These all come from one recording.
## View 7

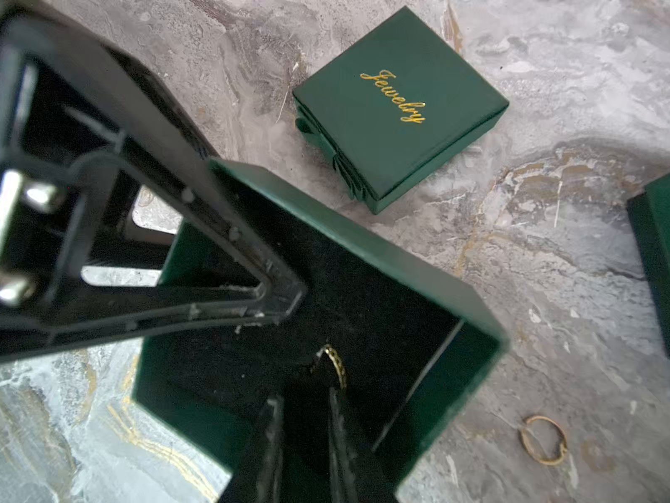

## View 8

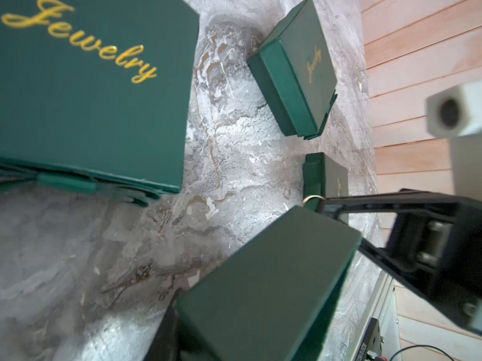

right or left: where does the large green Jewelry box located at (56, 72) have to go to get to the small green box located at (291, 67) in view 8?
right
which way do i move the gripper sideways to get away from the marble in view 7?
left
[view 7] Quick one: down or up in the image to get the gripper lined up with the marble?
up
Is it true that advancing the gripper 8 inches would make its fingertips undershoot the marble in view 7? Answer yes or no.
No
